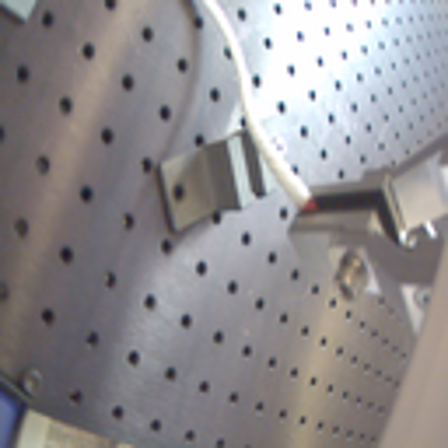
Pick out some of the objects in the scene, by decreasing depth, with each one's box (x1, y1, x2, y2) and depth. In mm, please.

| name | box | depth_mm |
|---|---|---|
| metal bracket | [161, 130, 276, 231] | 193 |
| metal screw | [21, 368, 42, 399] | 155 |

